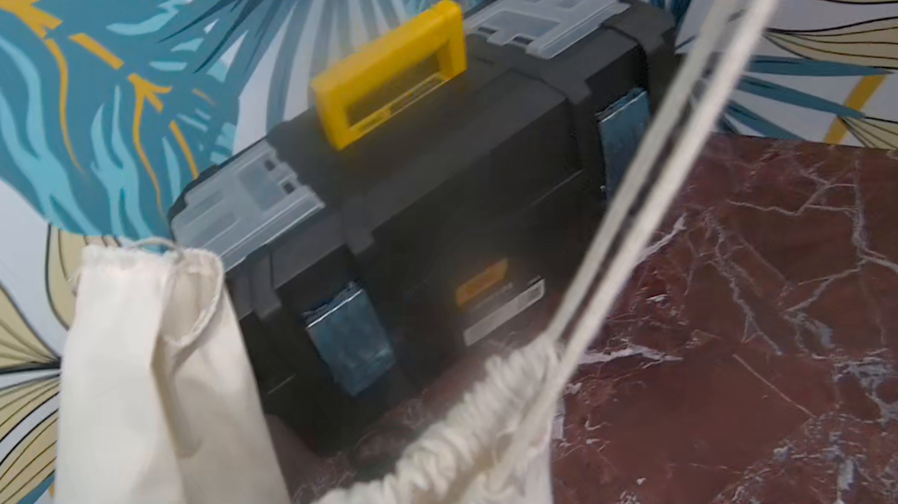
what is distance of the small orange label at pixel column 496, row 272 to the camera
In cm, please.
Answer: 41.7
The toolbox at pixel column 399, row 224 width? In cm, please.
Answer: 25.1
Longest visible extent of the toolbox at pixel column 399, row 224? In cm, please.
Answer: 37.0
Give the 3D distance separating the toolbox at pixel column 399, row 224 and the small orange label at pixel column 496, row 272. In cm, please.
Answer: 10.8
